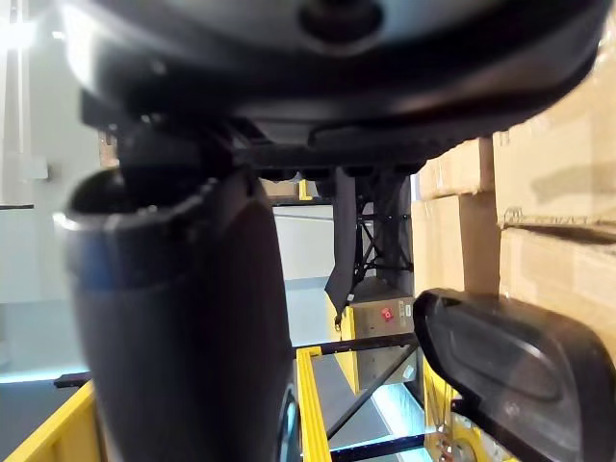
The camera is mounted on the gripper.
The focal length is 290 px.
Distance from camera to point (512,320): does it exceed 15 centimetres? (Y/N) Y
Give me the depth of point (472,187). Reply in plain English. The depth is 38.1 centimetres.
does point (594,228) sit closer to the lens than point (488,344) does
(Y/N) Y
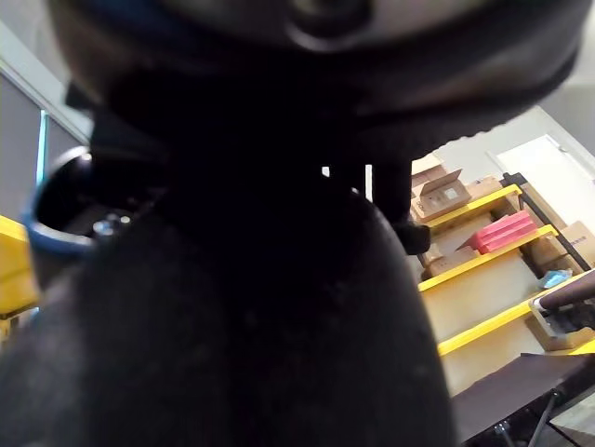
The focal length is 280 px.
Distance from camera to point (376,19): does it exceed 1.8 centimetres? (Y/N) Y
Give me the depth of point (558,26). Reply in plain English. The depth is 4.5 centimetres.
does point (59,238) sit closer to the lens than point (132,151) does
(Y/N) N
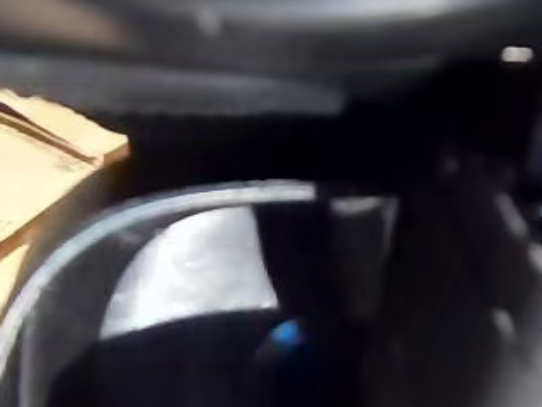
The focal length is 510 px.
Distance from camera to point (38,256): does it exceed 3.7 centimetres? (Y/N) Y
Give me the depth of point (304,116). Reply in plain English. The depth is 6.8 centimetres.
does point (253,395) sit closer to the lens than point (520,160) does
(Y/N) N
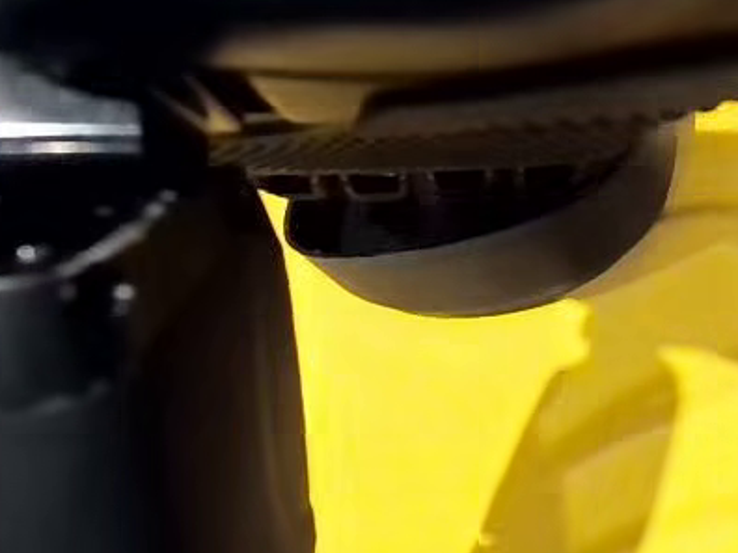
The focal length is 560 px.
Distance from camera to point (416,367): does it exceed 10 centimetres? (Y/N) Y
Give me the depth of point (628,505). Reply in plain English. The depth is 12.4 centimetres.
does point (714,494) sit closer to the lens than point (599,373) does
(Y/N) Y
